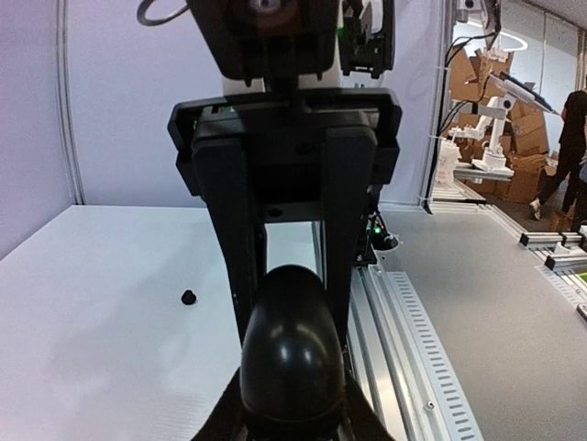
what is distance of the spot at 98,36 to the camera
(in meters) 0.639
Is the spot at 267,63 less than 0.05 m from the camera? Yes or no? no
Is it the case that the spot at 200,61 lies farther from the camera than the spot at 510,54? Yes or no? no
